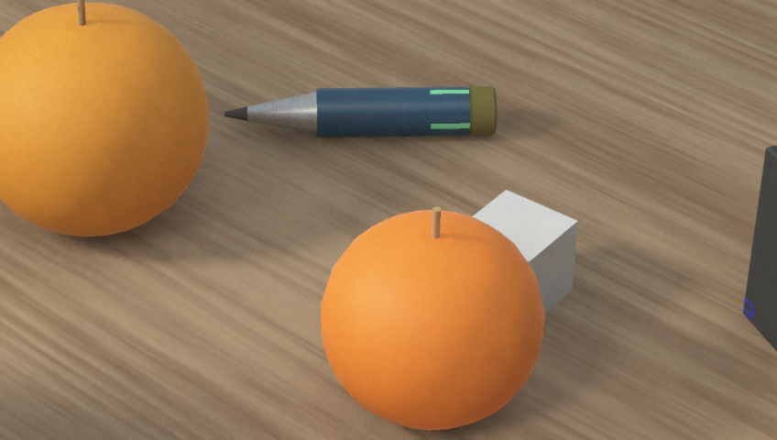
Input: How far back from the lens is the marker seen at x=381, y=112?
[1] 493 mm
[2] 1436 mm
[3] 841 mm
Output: 3
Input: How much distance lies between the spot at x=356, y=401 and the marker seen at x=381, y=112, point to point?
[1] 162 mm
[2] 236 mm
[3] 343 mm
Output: 1
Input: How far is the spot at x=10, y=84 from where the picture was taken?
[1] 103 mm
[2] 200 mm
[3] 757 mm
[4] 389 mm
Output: 3
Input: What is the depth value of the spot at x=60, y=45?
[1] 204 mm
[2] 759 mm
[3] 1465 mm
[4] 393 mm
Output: 2
